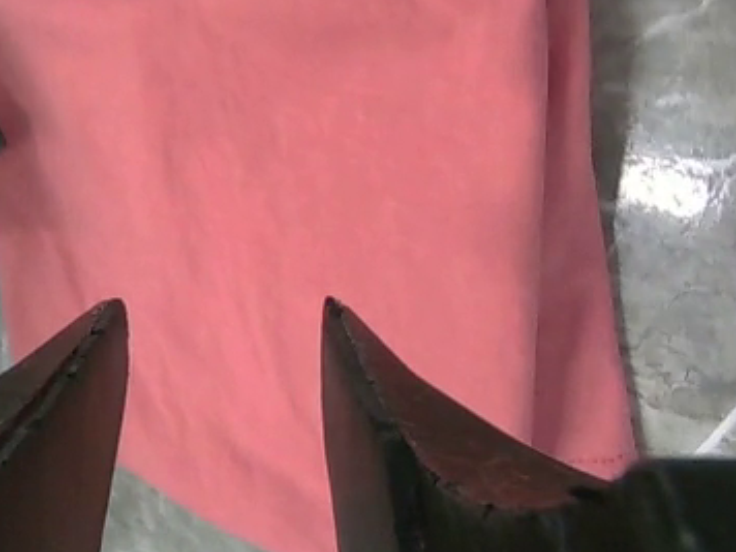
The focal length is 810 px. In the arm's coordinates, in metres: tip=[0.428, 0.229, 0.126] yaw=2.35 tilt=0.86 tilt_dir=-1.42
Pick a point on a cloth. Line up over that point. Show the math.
Cloth: pixel (255, 135)
Going straight down, the gripper lands at: (461, 193)
Gap right in the image ~ -0.068 m
Gap up in the image ~ 0.001 m
Image right, in the arm's axes = (cos(yaw), sin(yaw)) = (cos(2.35), sin(2.35)) = (-0.703, 0.711)
Image up, in the arm's axes = (-sin(yaw), cos(yaw)) = (-0.711, -0.703)
Move = gap right * image right + gap up * image up = -0.068 * (-0.703, 0.711) + 0.001 * (-0.711, -0.703) = (0.047, -0.049) m
Goal = tip + move = (0.428, 0.229) + (0.047, -0.049) = (0.475, 0.180) m
Length of the move = sqrt(0.047**2 + (-0.049)**2) = 0.068 m
Lined up already (within 0.02 m)? 0.068 >= 0.02, so no
